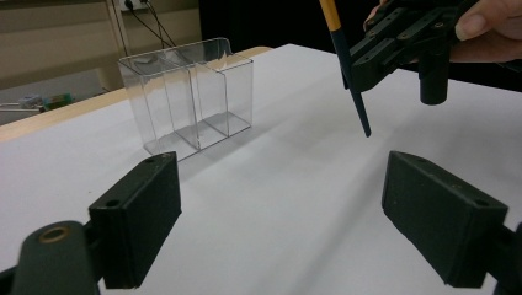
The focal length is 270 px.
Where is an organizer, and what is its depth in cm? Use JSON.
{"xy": [187, 81], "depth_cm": 25.1}
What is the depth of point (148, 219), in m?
0.07
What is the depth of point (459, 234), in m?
0.07
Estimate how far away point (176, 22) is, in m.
1.64
